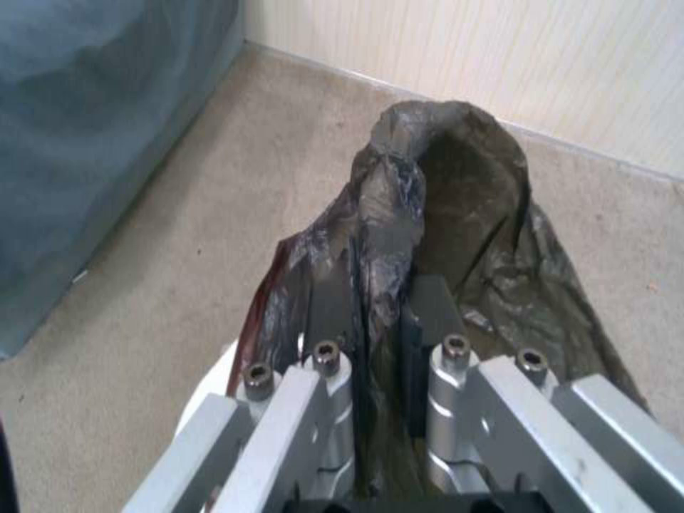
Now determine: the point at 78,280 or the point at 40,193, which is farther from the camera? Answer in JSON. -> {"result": "point at 78,280"}
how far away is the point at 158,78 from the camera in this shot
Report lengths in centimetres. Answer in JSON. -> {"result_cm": 50.0}
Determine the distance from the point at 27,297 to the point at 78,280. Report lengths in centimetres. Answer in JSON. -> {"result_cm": 12.9}
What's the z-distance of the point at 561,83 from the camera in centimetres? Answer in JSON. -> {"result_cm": 81.5}
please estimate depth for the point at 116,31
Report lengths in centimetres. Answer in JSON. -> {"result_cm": 41.4}
